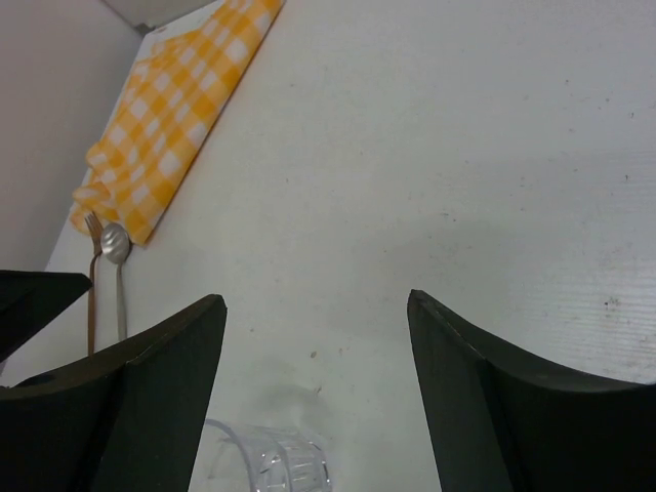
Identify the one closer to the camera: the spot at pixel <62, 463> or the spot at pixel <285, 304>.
spot at pixel <62, 463>
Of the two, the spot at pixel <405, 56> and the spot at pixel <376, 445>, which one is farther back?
spot at pixel <405, 56>
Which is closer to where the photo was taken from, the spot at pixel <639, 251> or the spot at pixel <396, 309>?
spot at pixel <639, 251>
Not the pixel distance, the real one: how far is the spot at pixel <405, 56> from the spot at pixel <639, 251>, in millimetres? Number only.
250
